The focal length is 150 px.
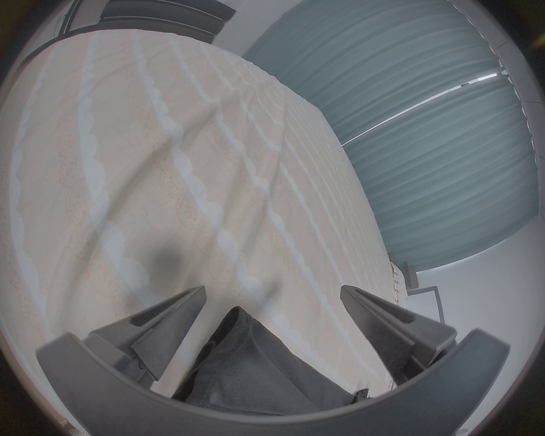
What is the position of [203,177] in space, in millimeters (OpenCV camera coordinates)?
(-64, -38, 128)

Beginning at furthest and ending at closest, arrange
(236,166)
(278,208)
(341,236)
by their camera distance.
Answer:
(341,236), (278,208), (236,166)

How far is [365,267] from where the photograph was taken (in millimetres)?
414

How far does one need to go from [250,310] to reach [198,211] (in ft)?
0.33

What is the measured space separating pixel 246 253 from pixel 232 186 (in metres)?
0.07

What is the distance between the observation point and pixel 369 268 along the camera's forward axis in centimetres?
45.4

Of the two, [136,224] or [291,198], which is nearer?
[136,224]

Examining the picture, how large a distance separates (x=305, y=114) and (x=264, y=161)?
477 millimetres

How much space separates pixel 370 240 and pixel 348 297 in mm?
667

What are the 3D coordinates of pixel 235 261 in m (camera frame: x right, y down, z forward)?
(-0.032, 0.038, 0.123)

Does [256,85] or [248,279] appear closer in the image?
[248,279]

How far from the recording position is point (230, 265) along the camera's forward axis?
0.393 ft

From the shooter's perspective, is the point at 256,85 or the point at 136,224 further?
the point at 256,85

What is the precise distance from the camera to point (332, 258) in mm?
258

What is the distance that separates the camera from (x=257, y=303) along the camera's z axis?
0.13m

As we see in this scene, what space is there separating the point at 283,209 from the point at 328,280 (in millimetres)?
144

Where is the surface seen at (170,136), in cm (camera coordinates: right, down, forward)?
(-9.4, -7.6, 10.9)

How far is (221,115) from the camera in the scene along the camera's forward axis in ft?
0.56

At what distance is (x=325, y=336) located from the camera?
179mm

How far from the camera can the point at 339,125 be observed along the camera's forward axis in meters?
1.16

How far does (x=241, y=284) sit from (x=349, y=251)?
1.020 feet

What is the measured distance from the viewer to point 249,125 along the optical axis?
0.683ft

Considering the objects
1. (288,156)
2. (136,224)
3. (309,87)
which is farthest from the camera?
(309,87)
